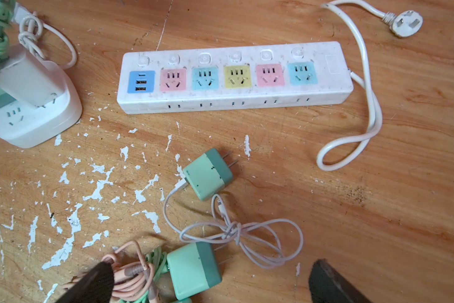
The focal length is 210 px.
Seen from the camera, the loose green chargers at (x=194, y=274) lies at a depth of 201 mm.
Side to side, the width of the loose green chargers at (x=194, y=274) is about 45 mm.
